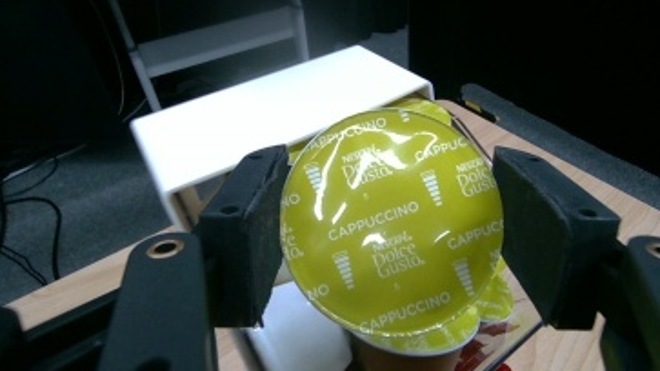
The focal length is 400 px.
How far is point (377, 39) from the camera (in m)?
2.60
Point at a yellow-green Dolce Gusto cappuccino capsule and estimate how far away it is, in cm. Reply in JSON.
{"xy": [391, 215], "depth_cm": 8.2}
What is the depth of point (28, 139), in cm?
154.1
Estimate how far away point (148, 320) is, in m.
0.05
